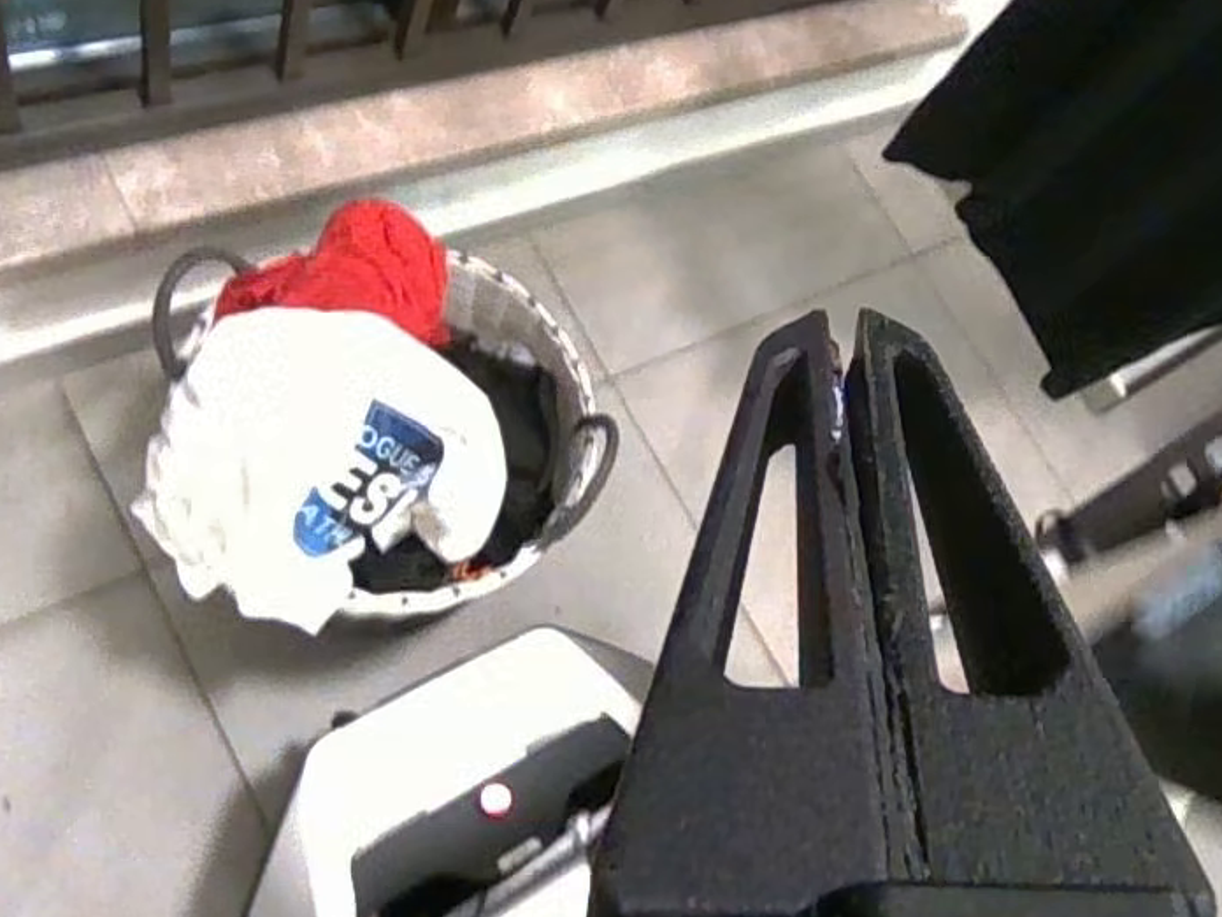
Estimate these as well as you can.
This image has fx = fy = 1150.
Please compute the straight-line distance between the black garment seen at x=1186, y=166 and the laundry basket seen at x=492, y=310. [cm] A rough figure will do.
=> About 68 centimetres, straight-line.
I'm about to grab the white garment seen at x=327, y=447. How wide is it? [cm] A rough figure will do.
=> About 28 centimetres, judging by the image.
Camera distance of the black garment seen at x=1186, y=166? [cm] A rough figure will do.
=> About 93 centimetres.
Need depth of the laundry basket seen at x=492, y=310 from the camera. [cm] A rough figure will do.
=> 118 centimetres or so.
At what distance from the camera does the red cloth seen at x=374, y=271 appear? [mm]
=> Depth: 1063 millimetres.
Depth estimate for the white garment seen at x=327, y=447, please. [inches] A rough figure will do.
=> Around 36 inches.
